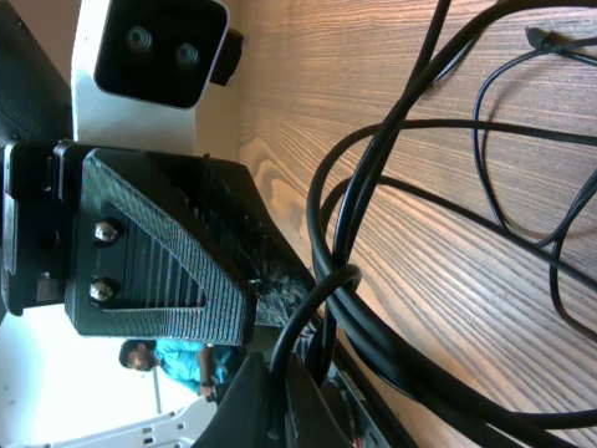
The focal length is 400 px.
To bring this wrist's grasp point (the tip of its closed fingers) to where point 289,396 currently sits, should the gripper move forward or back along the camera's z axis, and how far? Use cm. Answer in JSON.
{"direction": "back", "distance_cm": 2.5}

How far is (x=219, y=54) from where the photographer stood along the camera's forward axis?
15.2cm

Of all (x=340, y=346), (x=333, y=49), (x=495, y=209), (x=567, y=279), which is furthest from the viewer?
(x=340, y=346)

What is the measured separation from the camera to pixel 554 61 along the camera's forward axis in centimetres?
22.3

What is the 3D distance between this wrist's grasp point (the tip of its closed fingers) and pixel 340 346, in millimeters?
420

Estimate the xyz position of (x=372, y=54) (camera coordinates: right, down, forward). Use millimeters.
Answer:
(67, -155, 372)

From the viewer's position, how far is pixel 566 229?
226mm

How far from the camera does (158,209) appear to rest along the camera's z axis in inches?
4.46

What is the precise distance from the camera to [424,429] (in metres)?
0.365

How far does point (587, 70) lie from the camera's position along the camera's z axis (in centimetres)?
20.8

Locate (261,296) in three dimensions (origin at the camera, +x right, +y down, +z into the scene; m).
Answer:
(-0.012, 0.023, 0.127)

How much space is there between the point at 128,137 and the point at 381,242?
287mm

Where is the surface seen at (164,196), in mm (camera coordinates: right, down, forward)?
(-40, -8, 119)

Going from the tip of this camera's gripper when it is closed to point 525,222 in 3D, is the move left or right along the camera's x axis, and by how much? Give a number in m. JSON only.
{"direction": "right", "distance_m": 0.142}

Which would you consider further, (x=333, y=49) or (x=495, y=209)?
(x=333, y=49)

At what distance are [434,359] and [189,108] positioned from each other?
28.9cm

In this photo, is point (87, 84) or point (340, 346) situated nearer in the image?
point (87, 84)

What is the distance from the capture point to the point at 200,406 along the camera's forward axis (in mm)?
384

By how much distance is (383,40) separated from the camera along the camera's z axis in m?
0.355

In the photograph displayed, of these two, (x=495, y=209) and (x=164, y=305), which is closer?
(x=164, y=305)

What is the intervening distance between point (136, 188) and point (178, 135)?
0.162 feet

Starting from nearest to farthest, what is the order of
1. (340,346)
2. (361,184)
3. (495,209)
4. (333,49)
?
(361,184), (495,209), (333,49), (340,346)

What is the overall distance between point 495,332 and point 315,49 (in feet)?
1.182

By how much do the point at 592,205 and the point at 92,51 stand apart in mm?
239

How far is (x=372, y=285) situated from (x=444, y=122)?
0.184 m

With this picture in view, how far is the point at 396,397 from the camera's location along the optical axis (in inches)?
15.83

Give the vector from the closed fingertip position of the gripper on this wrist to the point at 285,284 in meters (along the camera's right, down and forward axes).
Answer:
(0.002, -0.017, 0.027)
